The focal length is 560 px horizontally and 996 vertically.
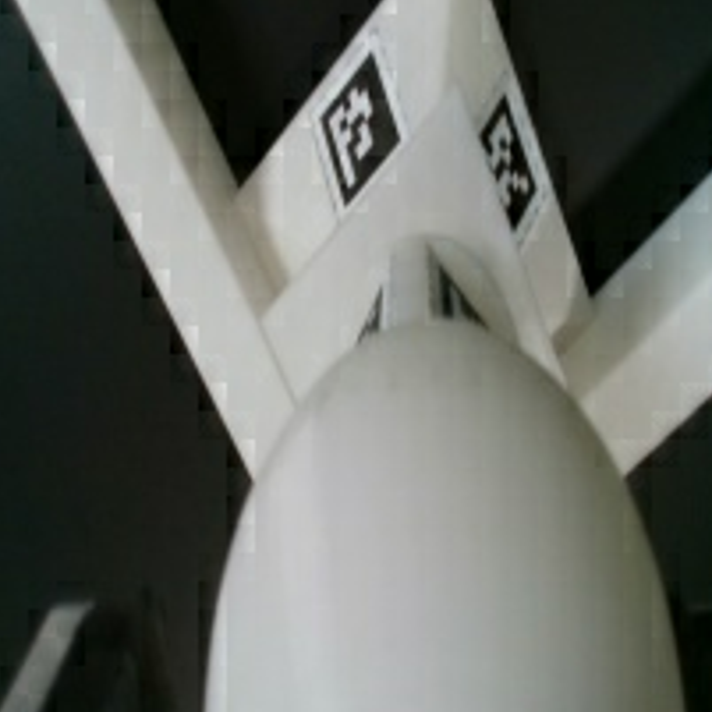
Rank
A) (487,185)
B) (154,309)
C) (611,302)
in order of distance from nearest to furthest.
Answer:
(487,185), (611,302), (154,309)

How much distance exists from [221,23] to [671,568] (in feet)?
0.651

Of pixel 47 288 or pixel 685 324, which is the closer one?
pixel 685 324

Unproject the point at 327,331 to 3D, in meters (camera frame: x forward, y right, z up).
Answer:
(0.131, -0.007, 0.003)

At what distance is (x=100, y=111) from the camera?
0.157 m

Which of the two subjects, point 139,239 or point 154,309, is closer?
point 139,239

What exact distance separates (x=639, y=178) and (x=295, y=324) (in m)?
0.122

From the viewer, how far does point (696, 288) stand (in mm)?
159

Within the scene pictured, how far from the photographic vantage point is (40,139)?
192mm

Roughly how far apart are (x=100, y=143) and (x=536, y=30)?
0.430 ft

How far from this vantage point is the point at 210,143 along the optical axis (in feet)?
0.597

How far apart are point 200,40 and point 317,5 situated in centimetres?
3.8

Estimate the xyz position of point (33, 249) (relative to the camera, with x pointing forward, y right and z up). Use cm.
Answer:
(20.0, -11.3, 2.1)

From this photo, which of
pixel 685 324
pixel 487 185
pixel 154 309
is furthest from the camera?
pixel 154 309

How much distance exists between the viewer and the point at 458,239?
125mm

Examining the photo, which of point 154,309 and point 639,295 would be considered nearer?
point 639,295

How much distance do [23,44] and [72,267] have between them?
0.043 m

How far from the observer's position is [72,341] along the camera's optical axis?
207mm

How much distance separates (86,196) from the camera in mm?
195

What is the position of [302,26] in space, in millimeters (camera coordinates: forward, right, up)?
(178, -17, 59)

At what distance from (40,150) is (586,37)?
18.0 cm

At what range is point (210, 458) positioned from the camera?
0.214m

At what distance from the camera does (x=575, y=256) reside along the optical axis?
0.589ft
